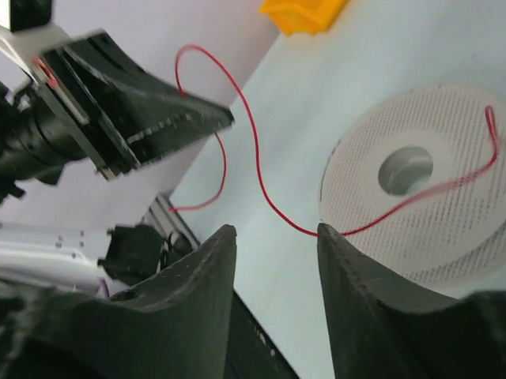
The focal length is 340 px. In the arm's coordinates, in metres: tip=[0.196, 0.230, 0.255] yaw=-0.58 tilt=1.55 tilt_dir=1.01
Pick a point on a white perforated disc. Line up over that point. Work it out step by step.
White perforated disc: at (429, 120)
Going straight down, the gripper lands at: (458, 339)
Offset right in the picture ≈ 0.052 m (measured in the arm's xy plane; from this camera angle, the point appears left of the landing spot)
Offset up in the picture ≈ 0.179 m
Picture right, in the arm's axes = (cos(yaw), sin(yaw)) = (cos(-0.58), sin(-0.58)) = (0.836, -0.548)
Picture up, in the arm's axes = (-sin(yaw), cos(yaw)) = (0.548, 0.836)
Move = offset right × picture right + offset up × picture up = 0.052 × (0.836, -0.548) + 0.179 × (0.548, 0.836) = (0.142, 0.121) m
Goal = tip + move = (0.196, 0.230) + (0.142, 0.121) = (0.338, 0.351) m
Length of the move = √(0.142² + 0.121²) = 0.187 m
Already lined up (within 0.02 m)? 0.187 ≥ 0.02, so no
